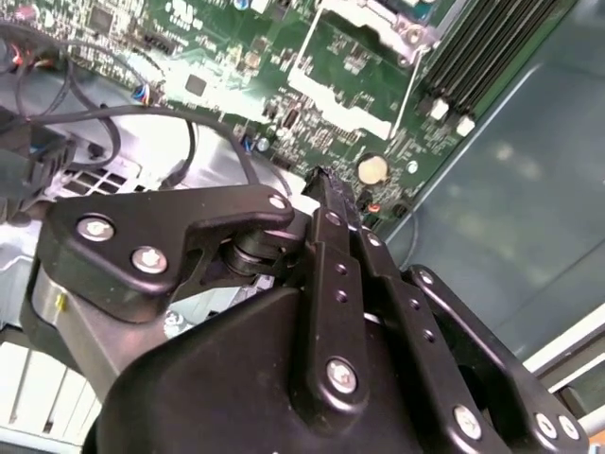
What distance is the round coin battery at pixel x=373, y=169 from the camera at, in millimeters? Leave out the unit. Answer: 249
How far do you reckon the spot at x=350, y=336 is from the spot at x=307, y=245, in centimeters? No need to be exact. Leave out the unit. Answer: 4
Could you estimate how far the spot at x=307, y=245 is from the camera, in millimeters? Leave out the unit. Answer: 113
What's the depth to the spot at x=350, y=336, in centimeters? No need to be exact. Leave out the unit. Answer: 8
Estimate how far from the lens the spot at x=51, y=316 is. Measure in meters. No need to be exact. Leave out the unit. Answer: 0.08
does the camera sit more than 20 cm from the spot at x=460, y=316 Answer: No
